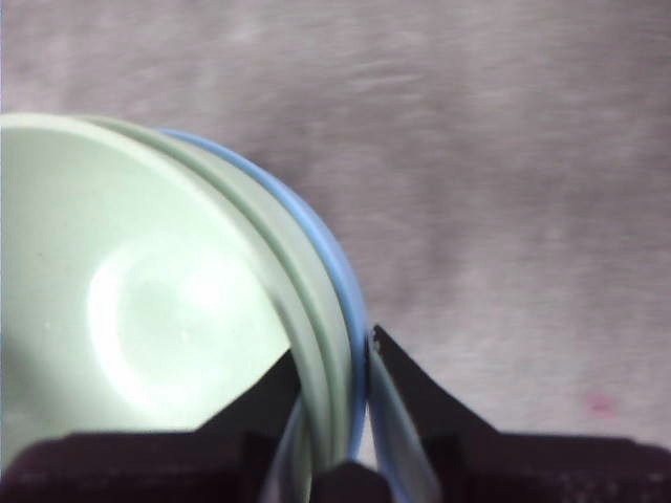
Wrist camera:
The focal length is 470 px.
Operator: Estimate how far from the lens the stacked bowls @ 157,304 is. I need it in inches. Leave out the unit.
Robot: 6.2
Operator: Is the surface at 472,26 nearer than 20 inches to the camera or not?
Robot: Yes.
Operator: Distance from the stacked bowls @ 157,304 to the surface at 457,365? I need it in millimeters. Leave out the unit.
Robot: 123
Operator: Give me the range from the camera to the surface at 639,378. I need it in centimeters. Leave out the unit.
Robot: 18.0
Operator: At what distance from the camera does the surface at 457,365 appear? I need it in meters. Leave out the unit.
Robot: 0.202
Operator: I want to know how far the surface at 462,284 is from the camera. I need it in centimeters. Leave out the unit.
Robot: 20.4
